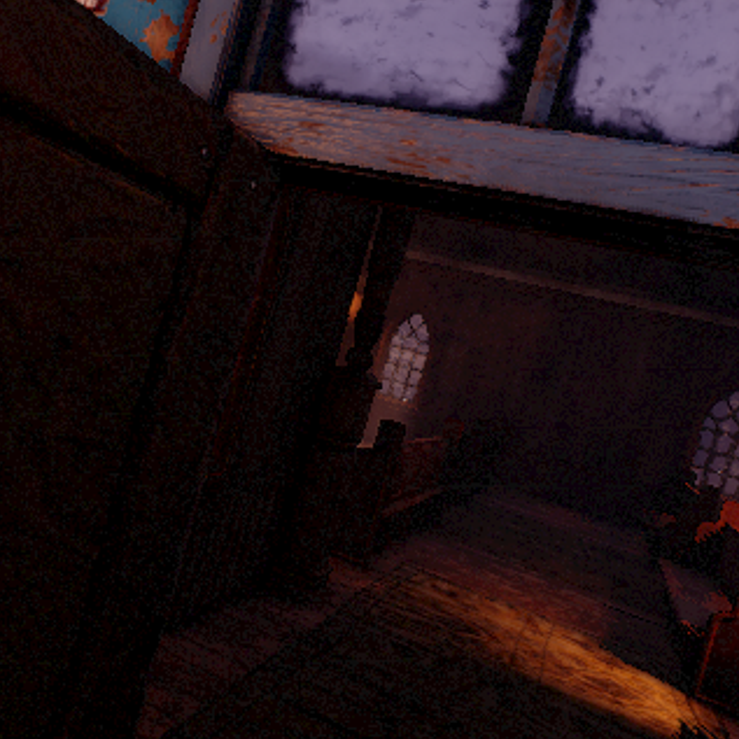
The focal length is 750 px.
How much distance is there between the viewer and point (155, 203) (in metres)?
1.13

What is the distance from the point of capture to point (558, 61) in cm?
133

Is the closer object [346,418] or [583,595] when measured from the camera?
[346,418]

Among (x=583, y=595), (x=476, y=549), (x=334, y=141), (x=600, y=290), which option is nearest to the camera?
(x=334, y=141)

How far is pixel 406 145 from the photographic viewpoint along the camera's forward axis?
53.3 inches

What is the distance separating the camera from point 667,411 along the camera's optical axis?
14.3m

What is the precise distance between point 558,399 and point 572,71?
10.8 m

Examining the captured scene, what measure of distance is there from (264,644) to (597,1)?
4.45 metres

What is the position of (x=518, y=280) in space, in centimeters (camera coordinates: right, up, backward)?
(288, 178, -1514)

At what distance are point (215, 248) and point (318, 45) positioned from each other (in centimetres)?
327

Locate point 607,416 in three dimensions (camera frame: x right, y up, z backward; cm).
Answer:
(439, -85, -1463)

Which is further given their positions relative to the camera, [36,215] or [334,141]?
[334,141]

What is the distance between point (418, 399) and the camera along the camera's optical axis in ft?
51.2

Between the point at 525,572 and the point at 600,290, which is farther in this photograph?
the point at 600,290

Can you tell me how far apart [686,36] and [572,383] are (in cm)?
1060

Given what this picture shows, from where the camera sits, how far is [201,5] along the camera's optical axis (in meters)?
1.44

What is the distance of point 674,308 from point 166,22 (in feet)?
46.2

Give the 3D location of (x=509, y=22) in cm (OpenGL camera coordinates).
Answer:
(90, 231, -498)

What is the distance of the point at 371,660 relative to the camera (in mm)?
4686

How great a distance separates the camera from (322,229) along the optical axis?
193 inches

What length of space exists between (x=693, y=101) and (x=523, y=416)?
35.4 feet

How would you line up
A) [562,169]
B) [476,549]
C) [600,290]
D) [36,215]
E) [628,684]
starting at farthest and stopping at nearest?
[600,290]
[476,549]
[628,684]
[562,169]
[36,215]

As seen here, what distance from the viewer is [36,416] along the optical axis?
1007 millimetres
